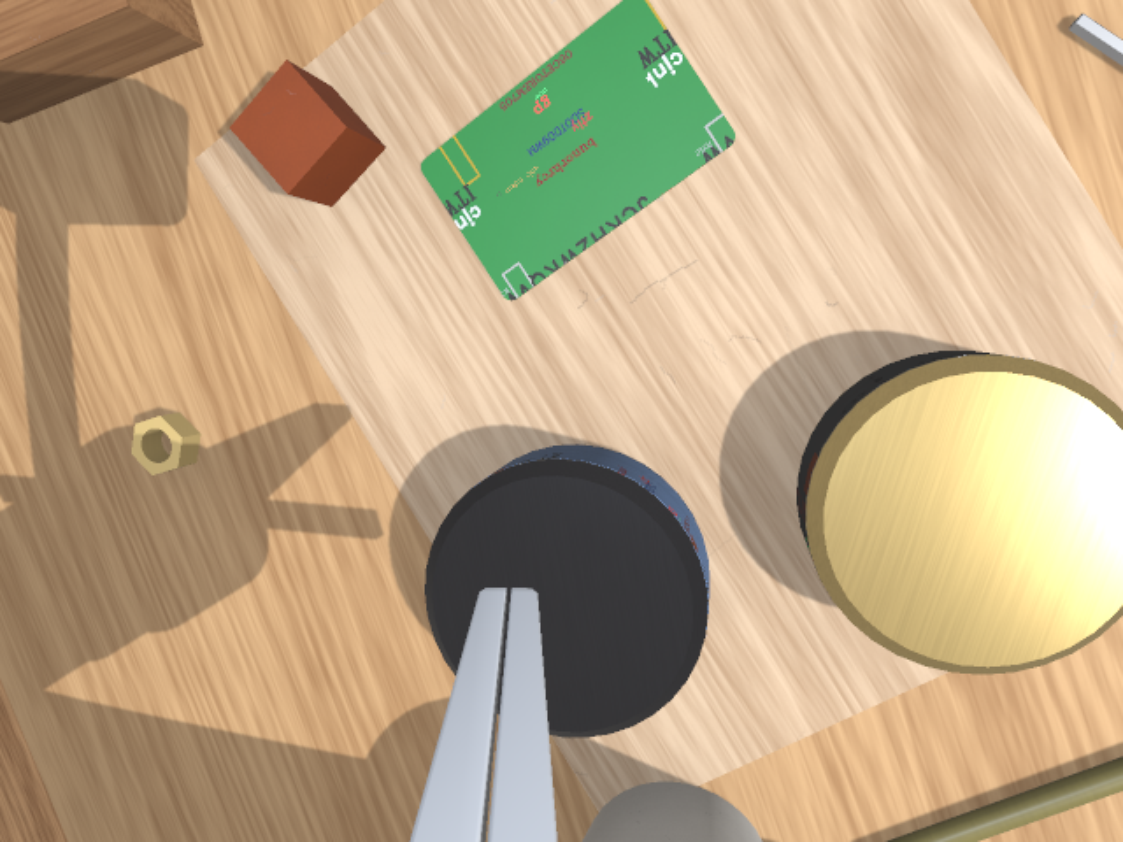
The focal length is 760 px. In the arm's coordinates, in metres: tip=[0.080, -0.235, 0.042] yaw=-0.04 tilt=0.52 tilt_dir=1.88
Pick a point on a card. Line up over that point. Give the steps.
Card: at (578, 148)
Spot straight below the gripper: (583, 497)
Gap right in the picture ≈ -0.010 m
Gap up in the picture ≈ 0.102 m
Picture right, in the arm's axes = (cos(yaw), sin(yaw)) = (cos(-0.04), sin(-0.04)) = (0.999, -0.040)
Picture up, in the arm's axes = (-sin(yaw), cos(yaw)) = (0.040, 0.999)
Move = gap right × picture right + gap up × picture up = -0.010 × (0.999, -0.040) + 0.102 × (0.040, 0.999) = (-0.006, 0.102) m
New position = tip + move = (0.080, -0.235) + (-0.006, 0.102) = (0.074, -0.133) m
Distance to move = √((-0.006)² + 0.102²) = 0.102 m
Lined up before moving (within 0.02 m)? 0.102 ≥ 0.02, so no
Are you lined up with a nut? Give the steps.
Nut: at (153, 446)
Spot straight below the gripper: (583, 497)
Gap right in the picture ≈ -0.164 m
Gap up in the picture ≈ 0.001 m
Picture right, in the arm's axes = (cos(yaw), sin(yaw)) = (cos(-0.04), sin(-0.04)) = (0.999, -0.040)
Picture up, in the arm's axes = (-sin(yaw), cos(yaw)) = (0.040, 0.999)
Move = gap right × picture right + gap up × picture up = -0.164 × (0.999, -0.040) + 0.001 × (0.040, 0.999) = (-0.164, 0.008) m
New position = tip + move = (0.080, -0.235) + (-0.164, 0.008) = (-0.084, -0.227) m
Distance to move = √((-0.164)² + 0.008²) = 0.164 m
Lined up (within 0.02 m)? 0.164 ≥ 0.02, so no
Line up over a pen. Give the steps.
Pen: at (1025, 806)
Spot straight below the gripper: (583, 497)
Gap right in the picture ≈ 0.131 m
Gap up in the picture ≈ -0.094 m
Picture right, in the arm's axes = (cos(yaw), sin(yaw)) = (cos(-0.04), sin(-0.04)) = (0.999, -0.040)
Picture up, in the arm's axes = (-sin(yaw), cos(yaw)) = (0.040, 0.999)
Move = gap right × picture right + gap up × picture up = 0.131 × (0.999, -0.040) + (-0.094) × (0.040, 0.999) = (0.127, -0.099) m
New position = tip + move = (0.080, -0.235) + (0.127, -0.099) = (0.207, -0.334) m
Distance to move = √(0.127² + (-0.099)²) = 0.161 m
Lined up before moving (within 0.02 m)? 0.161 ≥ 0.02, so no
